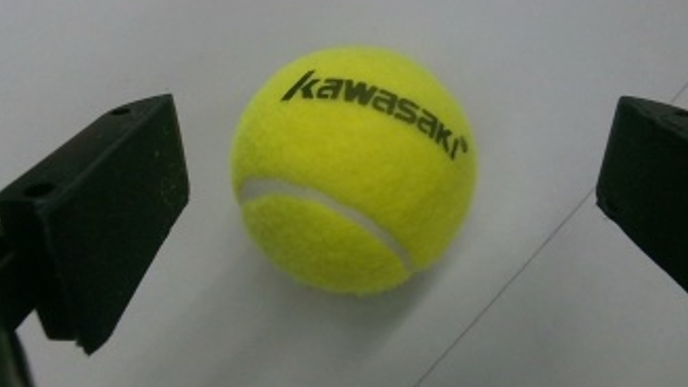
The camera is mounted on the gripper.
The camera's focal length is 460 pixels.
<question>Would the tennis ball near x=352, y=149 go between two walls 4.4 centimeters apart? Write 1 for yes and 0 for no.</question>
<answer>0</answer>
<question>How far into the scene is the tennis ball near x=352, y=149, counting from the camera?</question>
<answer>around 9.5 centimeters</answer>
